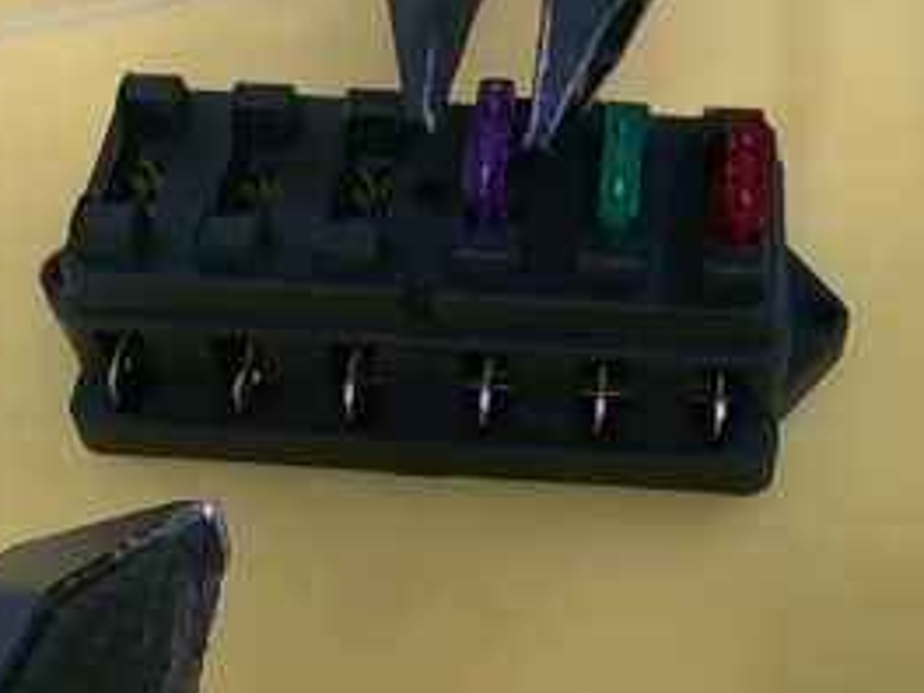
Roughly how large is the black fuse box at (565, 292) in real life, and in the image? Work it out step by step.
Real size ≈ 10.8 cm
Edges: (51, 260), (844, 310)
Size in pixels = √((844 − 51)² + (310 − 260)²) = 795 px
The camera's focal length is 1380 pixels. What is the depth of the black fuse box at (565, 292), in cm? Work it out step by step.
Distance from the camera = focal length × real size ÷ size in pixels = 1380 × 10.8 ÷ 795 = 18.7 cm
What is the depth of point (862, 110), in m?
0.23
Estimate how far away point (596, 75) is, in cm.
17.7
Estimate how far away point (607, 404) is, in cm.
17.9
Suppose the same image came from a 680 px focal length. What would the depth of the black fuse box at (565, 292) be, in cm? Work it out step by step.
Distance from the camera = focal length × real size ÷ size in pixels = 680 × 10.8 ÷ 795 = 9.2 cm
